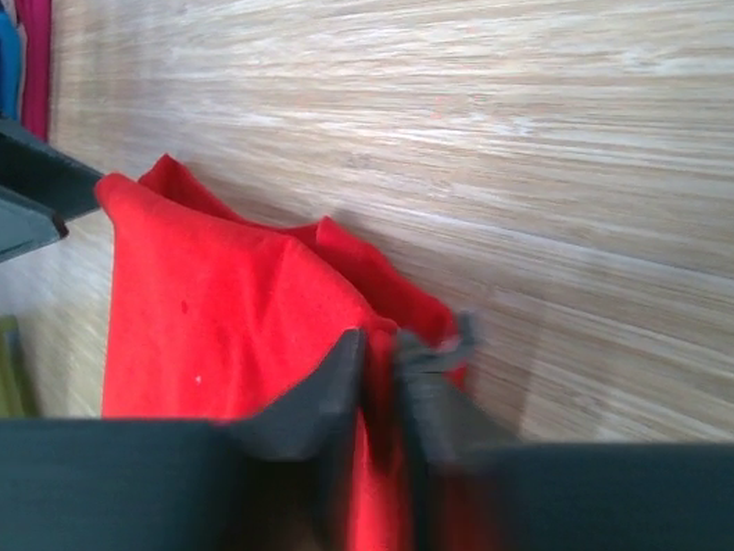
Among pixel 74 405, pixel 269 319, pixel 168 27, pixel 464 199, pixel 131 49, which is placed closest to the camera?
pixel 464 199

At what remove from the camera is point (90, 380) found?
0.440 metres

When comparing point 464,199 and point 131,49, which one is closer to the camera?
point 464,199

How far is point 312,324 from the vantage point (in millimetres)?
185

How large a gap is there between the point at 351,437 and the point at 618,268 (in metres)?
0.085

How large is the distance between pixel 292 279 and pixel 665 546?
17.4 centimetres

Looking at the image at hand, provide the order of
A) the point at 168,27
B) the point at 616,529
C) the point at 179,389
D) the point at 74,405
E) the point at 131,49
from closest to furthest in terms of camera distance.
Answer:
the point at 616,529, the point at 179,389, the point at 168,27, the point at 131,49, the point at 74,405

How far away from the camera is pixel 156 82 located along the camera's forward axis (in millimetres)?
331

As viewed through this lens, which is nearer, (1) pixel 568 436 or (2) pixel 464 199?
(1) pixel 568 436

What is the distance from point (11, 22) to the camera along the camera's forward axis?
44.5 cm

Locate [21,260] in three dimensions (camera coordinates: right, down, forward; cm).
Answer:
(-36.2, -1.6, 58.0)

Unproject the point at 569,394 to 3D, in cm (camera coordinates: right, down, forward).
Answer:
(5.7, 3.3, 15.0)

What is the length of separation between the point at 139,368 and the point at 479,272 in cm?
19.8

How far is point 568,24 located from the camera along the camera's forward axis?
0.146 meters

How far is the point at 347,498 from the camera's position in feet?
0.321

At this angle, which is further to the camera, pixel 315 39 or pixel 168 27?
pixel 168 27

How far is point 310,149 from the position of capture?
0.228 m

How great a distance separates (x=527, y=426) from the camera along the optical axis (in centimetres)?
15.9

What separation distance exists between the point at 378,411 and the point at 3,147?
0.855 feet

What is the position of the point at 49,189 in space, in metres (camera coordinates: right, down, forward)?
(-0.167, -0.045, 0.290)

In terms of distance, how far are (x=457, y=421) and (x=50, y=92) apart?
0.519 metres

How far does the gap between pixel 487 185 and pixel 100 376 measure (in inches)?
14.39

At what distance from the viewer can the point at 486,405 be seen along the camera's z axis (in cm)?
17.0
